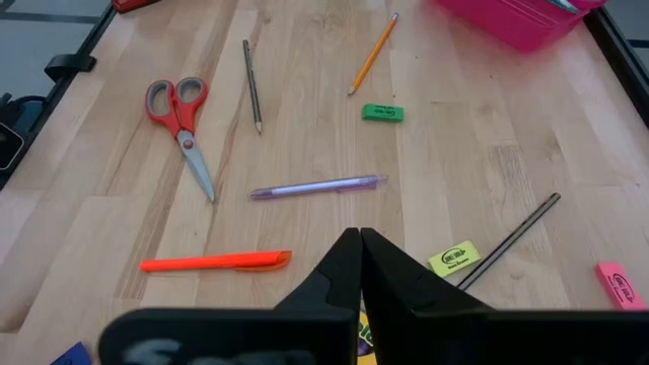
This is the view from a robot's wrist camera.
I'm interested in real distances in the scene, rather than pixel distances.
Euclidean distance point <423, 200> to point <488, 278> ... 93 mm
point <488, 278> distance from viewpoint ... 295 mm
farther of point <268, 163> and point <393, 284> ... Point <268, 163>
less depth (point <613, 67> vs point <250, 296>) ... Point <250, 296>
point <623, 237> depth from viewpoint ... 315 mm
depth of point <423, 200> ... 336 mm
